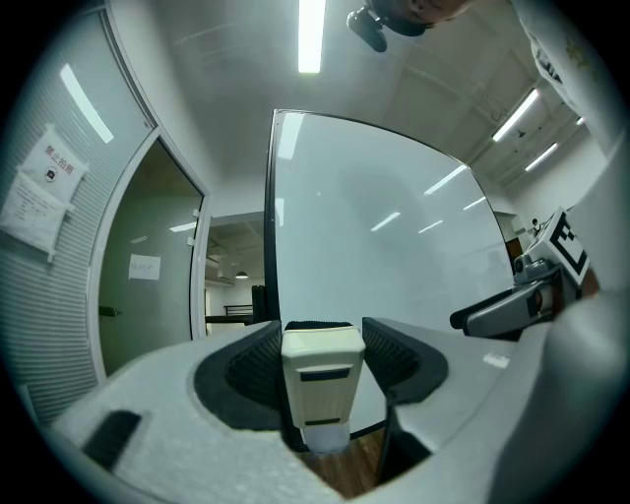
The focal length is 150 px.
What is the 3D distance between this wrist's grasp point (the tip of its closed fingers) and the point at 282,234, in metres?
0.184

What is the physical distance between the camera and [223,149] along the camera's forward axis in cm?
170.9

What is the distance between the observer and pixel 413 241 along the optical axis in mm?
314

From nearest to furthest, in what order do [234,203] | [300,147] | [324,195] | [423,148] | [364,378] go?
[364,378]
[324,195]
[300,147]
[423,148]
[234,203]

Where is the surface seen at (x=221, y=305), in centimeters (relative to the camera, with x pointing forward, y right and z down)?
(366.8, -271.1, 156.1)

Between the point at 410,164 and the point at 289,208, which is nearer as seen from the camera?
the point at 289,208

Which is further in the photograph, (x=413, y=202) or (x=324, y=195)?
(x=413, y=202)

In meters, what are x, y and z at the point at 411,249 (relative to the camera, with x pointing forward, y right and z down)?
(0.305, 0.215, -0.003)

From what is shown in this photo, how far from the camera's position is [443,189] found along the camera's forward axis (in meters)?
0.425

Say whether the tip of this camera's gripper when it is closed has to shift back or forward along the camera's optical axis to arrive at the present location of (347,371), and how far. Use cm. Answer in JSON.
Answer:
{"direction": "back", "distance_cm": 3.8}

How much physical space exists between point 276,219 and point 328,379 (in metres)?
0.251

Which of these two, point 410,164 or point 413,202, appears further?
point 410,164

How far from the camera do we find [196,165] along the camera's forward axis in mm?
1189

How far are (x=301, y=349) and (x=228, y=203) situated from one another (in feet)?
6.500

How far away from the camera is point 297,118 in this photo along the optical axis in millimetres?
384

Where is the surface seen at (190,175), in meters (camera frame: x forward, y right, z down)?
(1.129, -1.274, -0.758)

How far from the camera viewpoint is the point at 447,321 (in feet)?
0.888

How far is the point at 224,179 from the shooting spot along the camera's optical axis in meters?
1.693

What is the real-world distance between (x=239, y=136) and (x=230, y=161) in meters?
0.388

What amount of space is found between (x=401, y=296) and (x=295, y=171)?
0.347 metres

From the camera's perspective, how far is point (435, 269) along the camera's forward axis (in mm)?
305

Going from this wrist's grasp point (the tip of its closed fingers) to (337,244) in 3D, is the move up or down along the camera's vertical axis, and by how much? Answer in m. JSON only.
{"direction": "up", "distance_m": 0.065}

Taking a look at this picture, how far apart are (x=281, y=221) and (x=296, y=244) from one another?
53 millimetres

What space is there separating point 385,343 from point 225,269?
4422mm

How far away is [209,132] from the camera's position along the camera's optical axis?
1.301 meters

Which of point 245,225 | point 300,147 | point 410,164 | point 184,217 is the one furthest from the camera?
point 245,225

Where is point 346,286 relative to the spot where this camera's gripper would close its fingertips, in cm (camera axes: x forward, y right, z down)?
(14.2, 4.2, 1.0)
